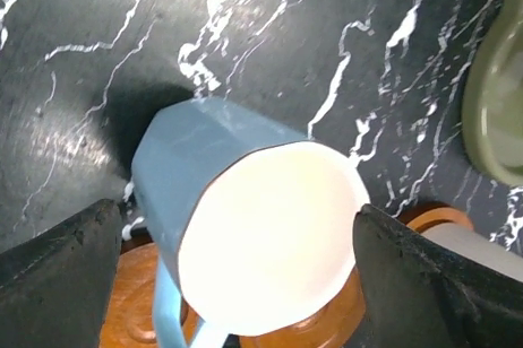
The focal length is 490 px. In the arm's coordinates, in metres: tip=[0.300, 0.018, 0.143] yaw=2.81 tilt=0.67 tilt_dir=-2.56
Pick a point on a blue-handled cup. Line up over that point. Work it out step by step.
Blue-handled cup: pixel (249, 194)
Going straight down, the gripper lands at: (202, 175)
Gap right in the picture ≈ 0.016 m
Gap up in the picture ≈ -0.010 m
Picture right, in the arm's axes = (cos(yaw), sin(yaw)) = (cos(2.81), sin(2.81)) = (-0.946, 0.326)
Picture up, in the arm's axes = (-sin(yaw), cos(yaw)) = (-0.326, -0.946)
Move = gap right × picture right + gap up × picture up = 0.016 × (-0.946, 0.326) + (-0.010) × (-0.326, -0.946) = (-0.012, 0.015) m
Target = tip + move = (0.300, 0.018) + (-0.012, 0.015) = (0.288, 0.033) m
Length of the move = √((-0.012)² + 0.015²) = 0.019 m
Lined up before the move (within 0.02 m)? 0.019 < 0.02, so yes
